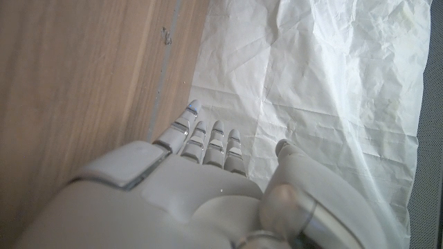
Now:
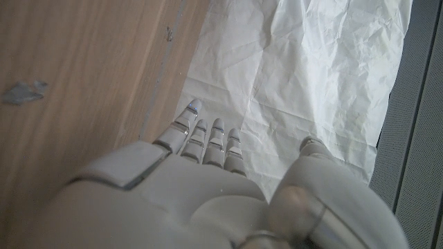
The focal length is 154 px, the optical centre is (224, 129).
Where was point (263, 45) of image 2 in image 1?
[270, 41]
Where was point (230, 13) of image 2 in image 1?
[230, 13]
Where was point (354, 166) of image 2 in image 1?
[392, 161]
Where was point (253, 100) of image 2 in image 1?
[266, 101]
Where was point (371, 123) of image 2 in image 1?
[406, 109]
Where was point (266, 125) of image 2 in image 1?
[284, 127]
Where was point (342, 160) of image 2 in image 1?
[377, 155]
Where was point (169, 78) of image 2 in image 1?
[172, 87]
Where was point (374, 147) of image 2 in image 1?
[415, 137]
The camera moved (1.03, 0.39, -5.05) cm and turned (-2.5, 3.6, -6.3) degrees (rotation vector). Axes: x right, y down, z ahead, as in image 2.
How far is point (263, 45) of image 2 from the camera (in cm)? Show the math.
Match in image 1: (270, 41)
Lens distortion: small, but non-square pixels can throw off triangulation
Depth by eye ~ 59.6 cm
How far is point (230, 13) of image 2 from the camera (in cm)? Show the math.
Match in image 1: (230, 13)
Lens distortion: small, but non-square pixels can throw off triangulation
Depth by eye ~ 57.7 cm
